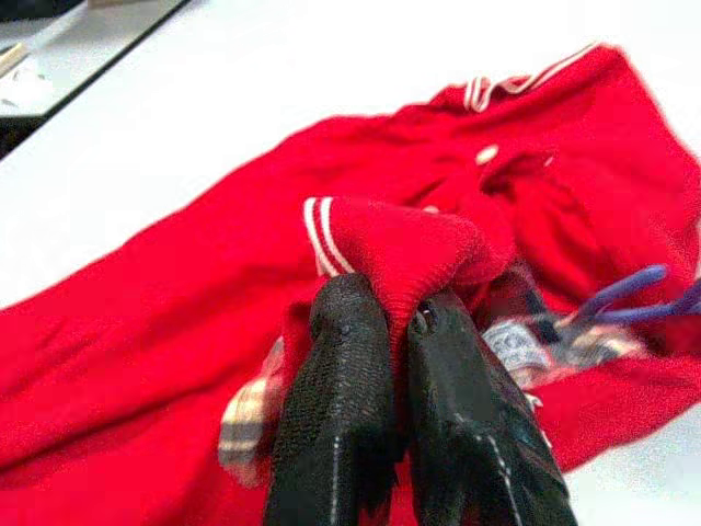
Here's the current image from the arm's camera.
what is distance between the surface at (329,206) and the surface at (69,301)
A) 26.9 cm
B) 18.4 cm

A

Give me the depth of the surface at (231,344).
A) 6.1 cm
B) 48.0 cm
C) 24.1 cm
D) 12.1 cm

C

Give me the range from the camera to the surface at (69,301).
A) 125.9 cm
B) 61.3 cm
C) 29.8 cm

C

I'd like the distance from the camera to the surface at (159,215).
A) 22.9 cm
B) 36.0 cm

B

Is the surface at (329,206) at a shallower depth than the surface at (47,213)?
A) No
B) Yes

B

